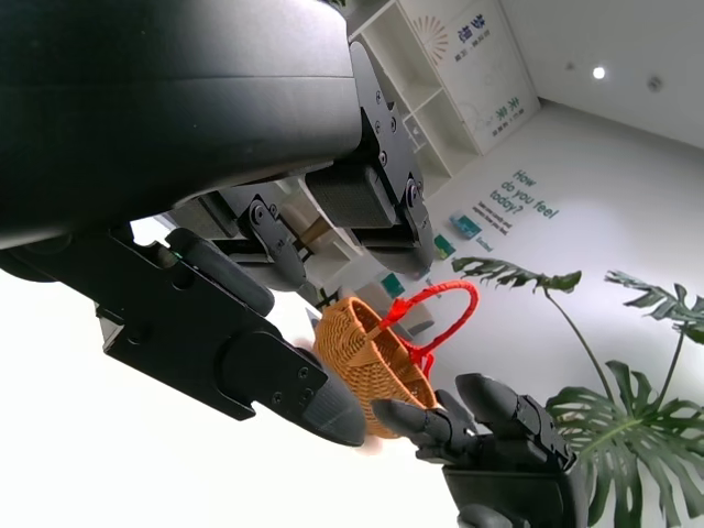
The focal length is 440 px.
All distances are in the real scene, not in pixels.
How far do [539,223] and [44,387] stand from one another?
3604mm

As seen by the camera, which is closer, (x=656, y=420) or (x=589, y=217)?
(x=656, y=420)

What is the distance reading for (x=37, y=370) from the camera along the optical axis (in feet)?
0.774

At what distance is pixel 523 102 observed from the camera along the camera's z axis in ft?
13.416

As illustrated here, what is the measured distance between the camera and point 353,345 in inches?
18.87

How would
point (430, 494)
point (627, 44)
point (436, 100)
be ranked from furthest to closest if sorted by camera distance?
point (436, 100)
point (627, 44)
point (430, 494)

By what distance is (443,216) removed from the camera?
409.6 cm

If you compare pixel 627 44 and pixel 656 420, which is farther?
pixel 627 44

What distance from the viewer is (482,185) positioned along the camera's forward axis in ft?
13.211

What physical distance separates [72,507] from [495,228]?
3.726m

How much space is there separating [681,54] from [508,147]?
62.61 inches

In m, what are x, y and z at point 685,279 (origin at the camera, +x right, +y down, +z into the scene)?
(1.997, 0.098, 2.628)

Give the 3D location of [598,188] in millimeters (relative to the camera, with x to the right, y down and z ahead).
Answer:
(1831, -572, 3289)

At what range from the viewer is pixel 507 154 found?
4.044 metres

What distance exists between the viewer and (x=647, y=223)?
2.936 meters

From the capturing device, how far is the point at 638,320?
2655 millimetres

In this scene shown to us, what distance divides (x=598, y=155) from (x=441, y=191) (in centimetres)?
139.2

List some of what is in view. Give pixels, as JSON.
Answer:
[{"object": "basket", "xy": [374, 352]}]
